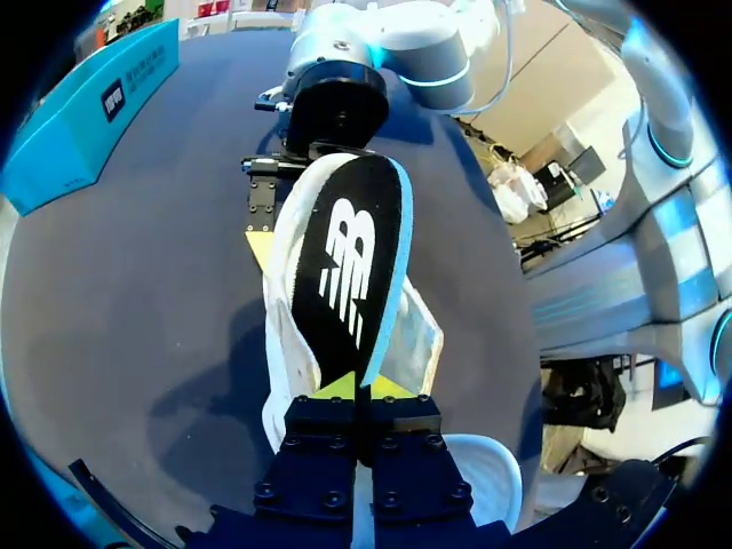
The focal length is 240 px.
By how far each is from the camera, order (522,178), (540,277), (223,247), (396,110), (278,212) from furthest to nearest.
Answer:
(522,178) > (540,277) > (396,110) > (278,212) > (223,247)

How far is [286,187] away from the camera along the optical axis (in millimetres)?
235

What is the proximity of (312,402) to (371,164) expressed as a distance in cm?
11.0

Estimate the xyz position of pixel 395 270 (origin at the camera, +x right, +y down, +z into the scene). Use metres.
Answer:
(0.013, -0.004, 0.098)

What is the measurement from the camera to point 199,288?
0.178m

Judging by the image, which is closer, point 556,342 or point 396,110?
point 396,110

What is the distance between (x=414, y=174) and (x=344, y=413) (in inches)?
12.59

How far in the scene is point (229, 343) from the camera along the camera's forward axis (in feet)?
0.574

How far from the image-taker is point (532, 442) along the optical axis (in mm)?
247

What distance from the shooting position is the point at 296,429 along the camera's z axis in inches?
2.83

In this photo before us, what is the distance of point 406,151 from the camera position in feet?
1.079

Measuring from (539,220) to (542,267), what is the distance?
2086 mm

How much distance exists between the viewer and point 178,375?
5.84 inches

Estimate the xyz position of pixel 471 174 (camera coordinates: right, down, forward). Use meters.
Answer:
(0.194, -0.190, 0.376)

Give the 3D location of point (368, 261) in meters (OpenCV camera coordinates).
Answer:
(0.002, -0.008, 0.106)

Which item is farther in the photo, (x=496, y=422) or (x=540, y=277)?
(x=540, y=277)

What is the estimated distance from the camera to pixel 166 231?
17.8cm

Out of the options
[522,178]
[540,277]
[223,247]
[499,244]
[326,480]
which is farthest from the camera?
[522,178]

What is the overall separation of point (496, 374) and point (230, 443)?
304mm

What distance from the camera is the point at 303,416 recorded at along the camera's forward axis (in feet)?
0.240

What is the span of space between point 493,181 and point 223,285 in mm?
2219

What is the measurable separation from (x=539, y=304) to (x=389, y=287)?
25.96 inches

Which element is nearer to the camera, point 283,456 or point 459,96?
point 283,456
